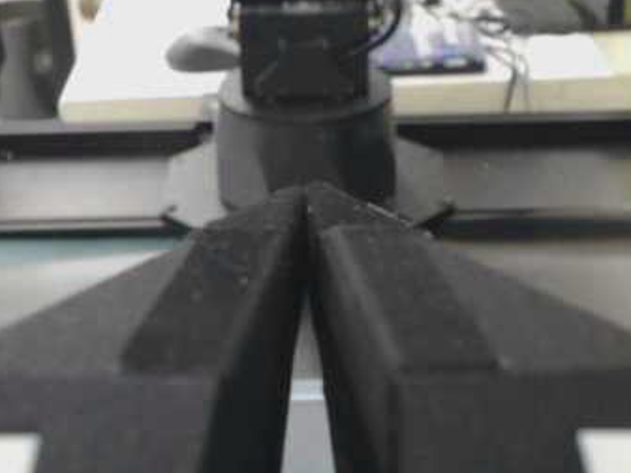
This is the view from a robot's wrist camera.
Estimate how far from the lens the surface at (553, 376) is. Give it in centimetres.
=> It's 8.5 centimetres away.
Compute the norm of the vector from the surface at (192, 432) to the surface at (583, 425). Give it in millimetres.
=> About 25 millimetres apart.
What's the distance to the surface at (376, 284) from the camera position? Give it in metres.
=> That's 0.109 metres.
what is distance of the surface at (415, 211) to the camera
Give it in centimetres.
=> Somewhere near 78.6 centimetres.
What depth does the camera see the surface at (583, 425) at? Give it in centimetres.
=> Looks like 8.0 centimetres.
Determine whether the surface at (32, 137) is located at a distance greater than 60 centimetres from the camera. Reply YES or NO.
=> YES
